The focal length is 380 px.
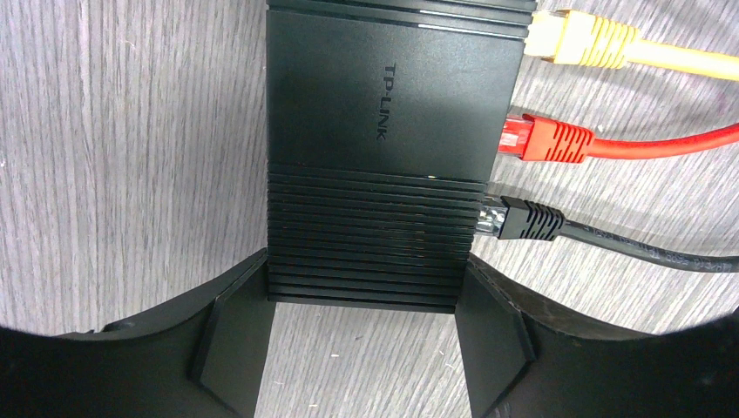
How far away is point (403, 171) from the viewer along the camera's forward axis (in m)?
0.11

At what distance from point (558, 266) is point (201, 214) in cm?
14.7

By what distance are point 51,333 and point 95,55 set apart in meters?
0.12

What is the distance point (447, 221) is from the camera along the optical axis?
0.12 meters

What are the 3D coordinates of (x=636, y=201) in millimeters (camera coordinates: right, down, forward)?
(106, -3, 148)

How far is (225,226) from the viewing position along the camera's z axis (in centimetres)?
14.5

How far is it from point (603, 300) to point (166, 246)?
188 mm

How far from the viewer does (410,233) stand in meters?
0.12

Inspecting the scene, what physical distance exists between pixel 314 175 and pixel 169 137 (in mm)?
61

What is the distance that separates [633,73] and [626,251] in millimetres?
64

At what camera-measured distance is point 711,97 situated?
0.435ft

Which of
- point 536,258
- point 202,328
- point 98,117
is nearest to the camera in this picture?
point 202,328

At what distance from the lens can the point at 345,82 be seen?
9.6 cm

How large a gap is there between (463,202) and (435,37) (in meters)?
0.05

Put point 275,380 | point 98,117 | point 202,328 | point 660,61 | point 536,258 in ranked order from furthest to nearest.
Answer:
1. point 275,380
2. point 536,258
3. point 98,117
4. point 660,61
5. point 202,328

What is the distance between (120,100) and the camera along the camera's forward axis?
0.12 meters

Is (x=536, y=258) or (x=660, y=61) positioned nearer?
(x=660, y=61)

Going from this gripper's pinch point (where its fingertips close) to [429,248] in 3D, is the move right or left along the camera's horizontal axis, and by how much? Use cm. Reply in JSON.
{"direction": "right", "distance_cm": 2.2}

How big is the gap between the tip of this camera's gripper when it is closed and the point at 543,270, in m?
0.08

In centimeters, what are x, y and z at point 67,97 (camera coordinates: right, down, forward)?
(-10.0, -3.7, 12.4)

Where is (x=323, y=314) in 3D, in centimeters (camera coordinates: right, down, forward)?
(-2.0, 4.6, 16.4)

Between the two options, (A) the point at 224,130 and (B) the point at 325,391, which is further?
(B) the point at 325,391

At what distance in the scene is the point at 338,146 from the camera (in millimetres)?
104

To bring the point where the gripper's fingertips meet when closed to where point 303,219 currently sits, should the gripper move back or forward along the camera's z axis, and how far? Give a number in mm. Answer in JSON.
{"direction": "back", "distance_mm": 37}

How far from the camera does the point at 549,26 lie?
100 millimetres

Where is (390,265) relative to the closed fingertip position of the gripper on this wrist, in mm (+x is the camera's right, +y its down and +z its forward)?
(10, 0, -28)

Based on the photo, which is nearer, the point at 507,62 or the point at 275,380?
the point at 507,62
